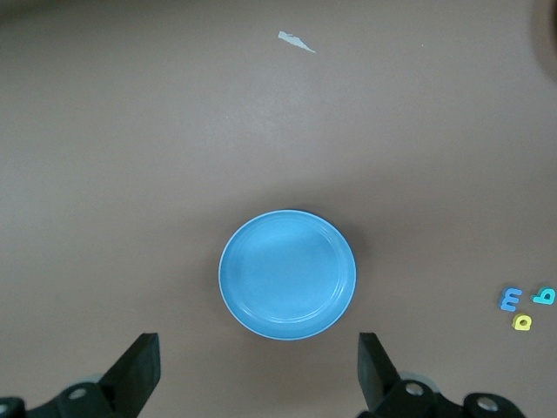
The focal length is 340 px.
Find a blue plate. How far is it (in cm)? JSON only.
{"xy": [287, 270], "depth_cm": 50.3}
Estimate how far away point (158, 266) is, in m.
0.510
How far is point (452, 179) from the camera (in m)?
0.484
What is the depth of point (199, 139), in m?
0.477
